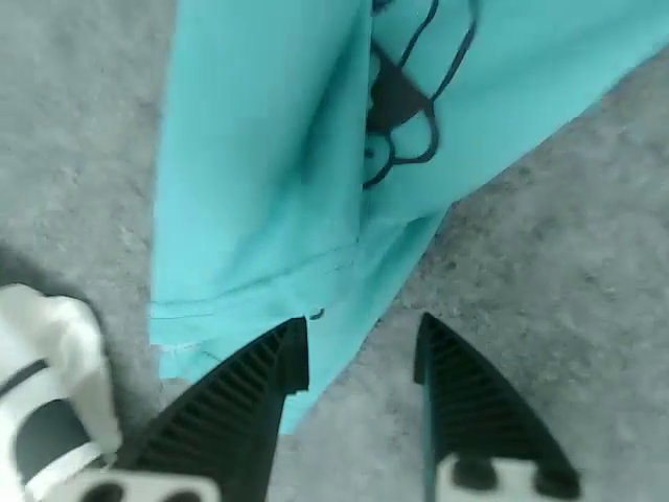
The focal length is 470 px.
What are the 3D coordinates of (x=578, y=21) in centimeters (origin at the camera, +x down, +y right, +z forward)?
(-8.2, 8.7, 16.8)

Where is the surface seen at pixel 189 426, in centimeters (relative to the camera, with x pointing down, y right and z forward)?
(3.3, -2.7, 9.1)

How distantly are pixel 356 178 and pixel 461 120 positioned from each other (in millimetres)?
46

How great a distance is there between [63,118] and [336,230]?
0.450 feet

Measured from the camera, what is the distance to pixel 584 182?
7.48 inches

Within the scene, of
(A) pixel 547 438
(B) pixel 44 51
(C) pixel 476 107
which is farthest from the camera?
(B) pixel 44 51

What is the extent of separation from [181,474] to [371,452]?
0.513 feet

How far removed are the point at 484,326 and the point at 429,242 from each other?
0.147ft

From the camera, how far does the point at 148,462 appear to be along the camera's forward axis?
8.0 centimetres

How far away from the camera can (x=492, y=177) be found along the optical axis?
183mm

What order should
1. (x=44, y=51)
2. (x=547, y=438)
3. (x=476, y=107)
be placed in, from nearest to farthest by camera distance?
1. (x=547, y=438)
2. (x=476, y=107)
3. (x=44, y=51)

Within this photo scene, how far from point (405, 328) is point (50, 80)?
194mm

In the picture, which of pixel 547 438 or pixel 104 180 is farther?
pixel 104 180

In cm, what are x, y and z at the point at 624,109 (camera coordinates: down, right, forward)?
(-5.5, 11.4, 18.4)

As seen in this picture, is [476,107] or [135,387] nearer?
[476,107]

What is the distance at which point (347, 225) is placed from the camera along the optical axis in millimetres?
182

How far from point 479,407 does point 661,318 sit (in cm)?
14.6

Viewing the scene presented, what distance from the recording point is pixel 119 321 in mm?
225

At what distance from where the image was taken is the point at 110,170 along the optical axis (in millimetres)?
214

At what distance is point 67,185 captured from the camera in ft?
0.715

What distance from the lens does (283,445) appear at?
22.4cm

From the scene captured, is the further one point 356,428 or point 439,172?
point 356,428

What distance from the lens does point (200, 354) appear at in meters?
0.218
